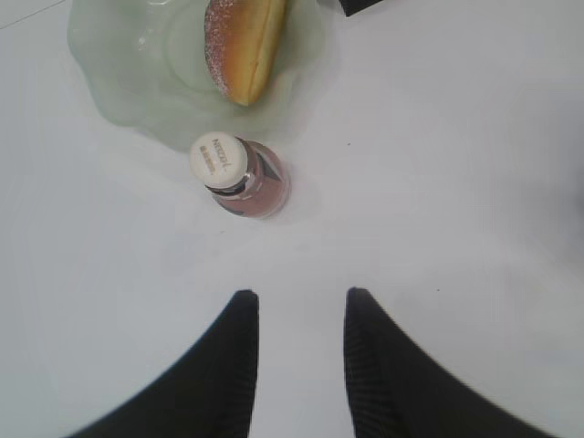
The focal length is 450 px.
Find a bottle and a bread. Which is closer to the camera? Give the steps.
Bottle: pixel (244, 175), depth ≈ 25.9 cm
Bread: pixel (242, 27), depth ≈ 36.1 cm
Depths: 25.9 < 36.1
Closer: bottle
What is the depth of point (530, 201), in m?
0.390
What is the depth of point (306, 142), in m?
0.413
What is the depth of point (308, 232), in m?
0.407
